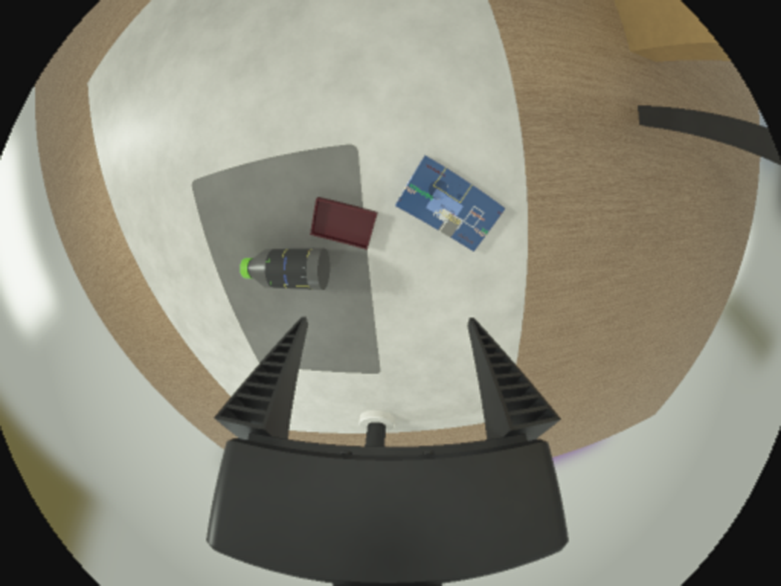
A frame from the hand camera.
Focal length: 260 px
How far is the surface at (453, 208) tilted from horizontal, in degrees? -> 0 degrees.
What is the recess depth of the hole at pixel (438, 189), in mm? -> 6 millimetres.
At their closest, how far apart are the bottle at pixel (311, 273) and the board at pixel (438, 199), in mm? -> 106 millimetres.
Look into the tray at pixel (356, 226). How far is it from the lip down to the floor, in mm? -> 8 millimetres.
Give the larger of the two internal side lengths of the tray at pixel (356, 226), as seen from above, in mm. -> 76 millimetres.
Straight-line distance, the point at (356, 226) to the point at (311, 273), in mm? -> 84 millimetres.
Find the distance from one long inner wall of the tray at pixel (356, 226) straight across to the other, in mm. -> 47 millimetres.
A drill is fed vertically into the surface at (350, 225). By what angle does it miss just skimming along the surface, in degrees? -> 90 degrees.
